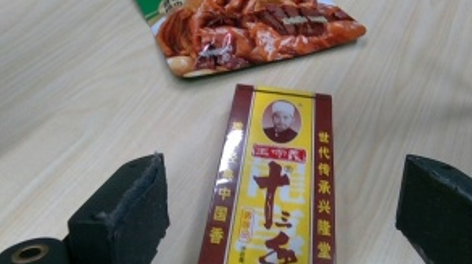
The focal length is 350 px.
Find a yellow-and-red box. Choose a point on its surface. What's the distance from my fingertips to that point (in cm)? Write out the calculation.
Where the fingertips would meet: pixel (282, 177), depth ≈ 11.4 cm
Yellow-and-red box: pixel (268, 247), depth ≈ 15.1 cm
Ahead = object depth − fingertip depth = 15.1 − 11.4 = 3.7 cm
Right of the fingertips ≈ -0.3 cm
Down from the fingertips ≈ 3.2 cm
Distance = √(ahead² + right² + down²) = √(3.7² + (-0.3)² + 3.2²) = 4.9 cm
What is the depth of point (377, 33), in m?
0.296
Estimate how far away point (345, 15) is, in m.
0.298
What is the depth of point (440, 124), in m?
0.236
